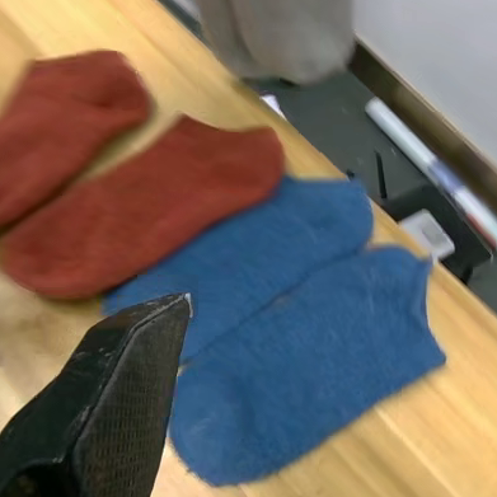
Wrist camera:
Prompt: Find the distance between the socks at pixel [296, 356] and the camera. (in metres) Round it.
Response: 0.27

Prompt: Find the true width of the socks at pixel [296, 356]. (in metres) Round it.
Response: 0.08

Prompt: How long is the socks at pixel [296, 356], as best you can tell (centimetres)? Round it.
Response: 16

